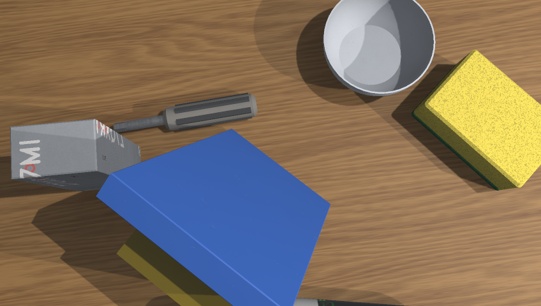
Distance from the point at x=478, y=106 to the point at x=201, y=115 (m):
0.211 metres
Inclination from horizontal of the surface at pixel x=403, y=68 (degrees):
47°
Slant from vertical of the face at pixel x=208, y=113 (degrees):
82°
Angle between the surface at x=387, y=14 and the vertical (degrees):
36°
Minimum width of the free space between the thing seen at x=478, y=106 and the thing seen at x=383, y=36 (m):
0.015 metres
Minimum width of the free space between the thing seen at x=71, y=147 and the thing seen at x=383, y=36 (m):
0.161 metres
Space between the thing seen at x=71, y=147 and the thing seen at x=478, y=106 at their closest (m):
0.223 metres
